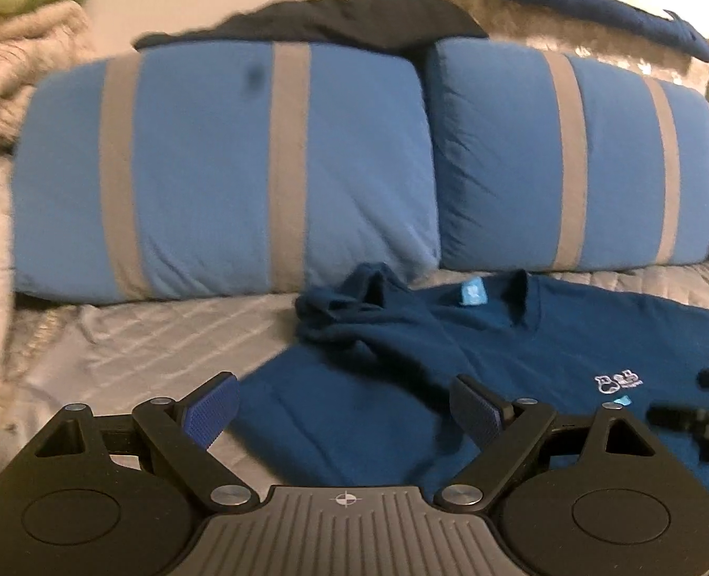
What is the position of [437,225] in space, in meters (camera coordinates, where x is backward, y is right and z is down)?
(-0.467, 0.102, -0.077)

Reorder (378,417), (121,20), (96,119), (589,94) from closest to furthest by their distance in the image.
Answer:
(378,417)
(96,119)
(589,94)
(121,20)

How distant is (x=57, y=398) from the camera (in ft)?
0.941

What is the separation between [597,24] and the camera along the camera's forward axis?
434mm

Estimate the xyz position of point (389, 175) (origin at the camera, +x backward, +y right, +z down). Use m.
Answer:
(-0.420, 0.039, -0.125)

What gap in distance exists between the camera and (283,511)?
0.183 feet

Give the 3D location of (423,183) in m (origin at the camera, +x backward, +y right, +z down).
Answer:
(-0.437, 0.081, -0.121)

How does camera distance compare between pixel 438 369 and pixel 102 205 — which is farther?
pixel 102 205

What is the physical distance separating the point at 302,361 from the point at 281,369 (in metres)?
0.021

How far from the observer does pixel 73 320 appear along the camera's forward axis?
1.203ft

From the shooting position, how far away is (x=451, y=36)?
41.1cm

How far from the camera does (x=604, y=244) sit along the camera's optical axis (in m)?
0.459

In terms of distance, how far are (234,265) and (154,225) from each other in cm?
10.1

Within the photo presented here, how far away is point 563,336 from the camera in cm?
36.9

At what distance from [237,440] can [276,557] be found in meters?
0.266

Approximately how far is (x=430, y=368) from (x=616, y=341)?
24.6 centimetres

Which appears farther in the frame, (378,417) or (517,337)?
(517,337)

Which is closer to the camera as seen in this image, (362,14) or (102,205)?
(102,205)

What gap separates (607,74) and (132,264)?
26.61 inches

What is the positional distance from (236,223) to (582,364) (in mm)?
386

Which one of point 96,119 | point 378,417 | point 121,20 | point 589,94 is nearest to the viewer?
point 378,417

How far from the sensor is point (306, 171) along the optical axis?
0.400m

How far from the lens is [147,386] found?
33.3 cm
